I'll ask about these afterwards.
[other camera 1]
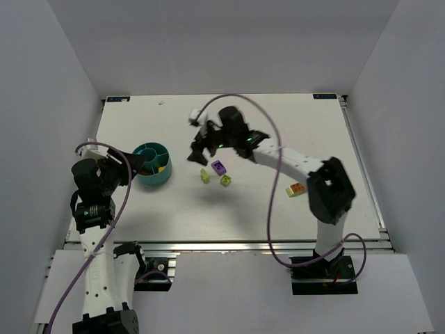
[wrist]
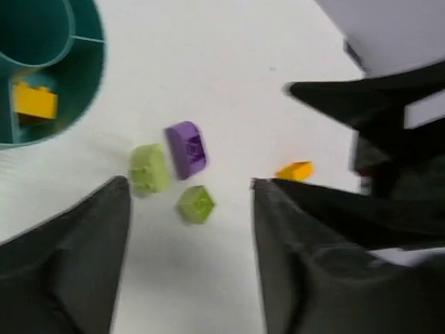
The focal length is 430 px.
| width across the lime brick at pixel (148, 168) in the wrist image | 0.040 metres |
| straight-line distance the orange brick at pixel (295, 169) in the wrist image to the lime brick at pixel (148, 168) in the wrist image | 0.293 metres |
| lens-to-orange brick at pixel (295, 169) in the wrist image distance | 0.643 metres |
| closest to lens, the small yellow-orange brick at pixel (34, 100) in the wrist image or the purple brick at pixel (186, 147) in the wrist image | The small yellow-orange brick |
